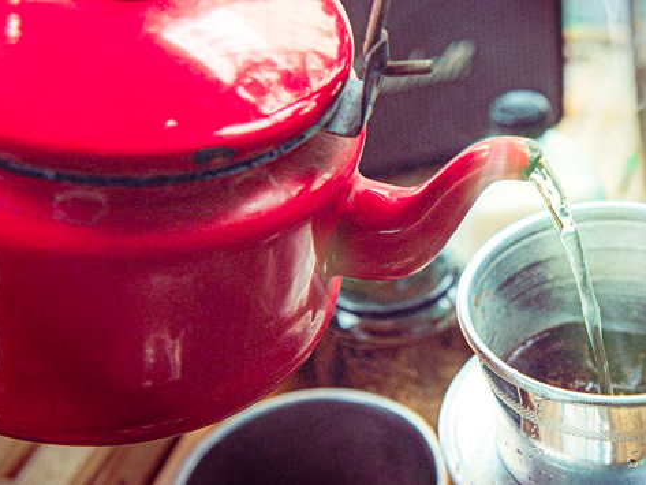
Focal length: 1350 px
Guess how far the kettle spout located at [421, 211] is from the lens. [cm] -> 31.7 cm
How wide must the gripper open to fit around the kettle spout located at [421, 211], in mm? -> 25 mm
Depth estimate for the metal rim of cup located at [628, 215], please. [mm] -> 359 mm
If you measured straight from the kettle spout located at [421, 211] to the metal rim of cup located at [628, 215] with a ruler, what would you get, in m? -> 0.072 m
